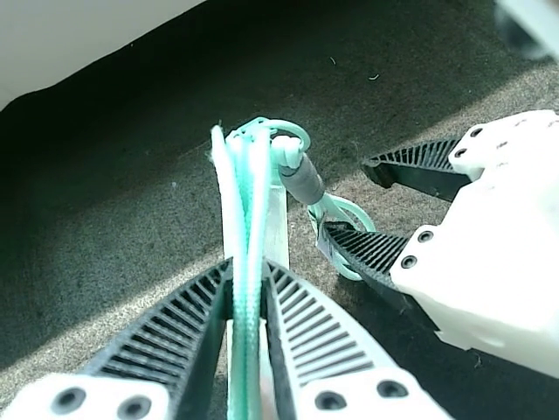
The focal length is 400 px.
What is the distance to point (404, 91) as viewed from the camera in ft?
1.041

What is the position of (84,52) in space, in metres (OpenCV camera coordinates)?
(-0.174, -0.143, 0.374)

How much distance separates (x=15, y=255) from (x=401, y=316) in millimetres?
293

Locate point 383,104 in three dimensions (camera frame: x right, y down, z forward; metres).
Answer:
(0.090, -0.080, 0.316)

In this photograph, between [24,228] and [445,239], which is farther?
[24,228]

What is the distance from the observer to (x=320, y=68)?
0.338m

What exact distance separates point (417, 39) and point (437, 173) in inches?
8.45

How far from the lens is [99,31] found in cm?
36.7

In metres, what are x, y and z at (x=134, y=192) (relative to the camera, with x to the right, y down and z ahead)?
(-0.110, -0.011, 0.320)

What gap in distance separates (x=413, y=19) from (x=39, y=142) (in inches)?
13.52

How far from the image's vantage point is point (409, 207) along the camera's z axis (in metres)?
0.283

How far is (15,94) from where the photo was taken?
379 mm

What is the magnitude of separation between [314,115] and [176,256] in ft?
0.511

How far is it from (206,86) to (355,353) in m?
0.302

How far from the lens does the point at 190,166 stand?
32.1 centimetres

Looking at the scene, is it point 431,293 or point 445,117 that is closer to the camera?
point 431,293

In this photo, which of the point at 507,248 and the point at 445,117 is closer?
the point at 507,248

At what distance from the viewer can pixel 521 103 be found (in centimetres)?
29.9

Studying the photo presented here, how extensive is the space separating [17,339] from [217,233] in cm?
16.4

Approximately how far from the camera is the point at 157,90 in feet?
1.166

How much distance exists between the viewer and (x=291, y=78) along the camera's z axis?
1.110 ft
